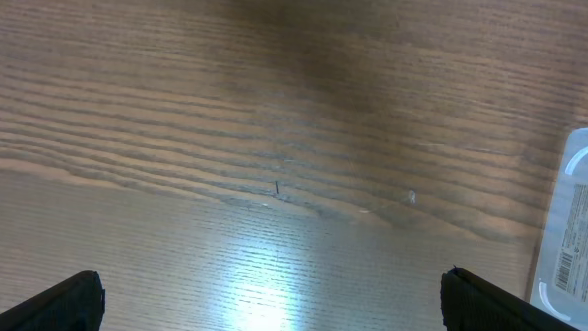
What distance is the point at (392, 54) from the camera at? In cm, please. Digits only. 25.3
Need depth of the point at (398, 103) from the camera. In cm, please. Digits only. 25.6
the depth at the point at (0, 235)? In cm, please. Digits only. 26.4
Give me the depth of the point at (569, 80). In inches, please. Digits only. 10.1
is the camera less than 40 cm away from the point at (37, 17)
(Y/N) Y
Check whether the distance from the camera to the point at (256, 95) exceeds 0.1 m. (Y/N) Y
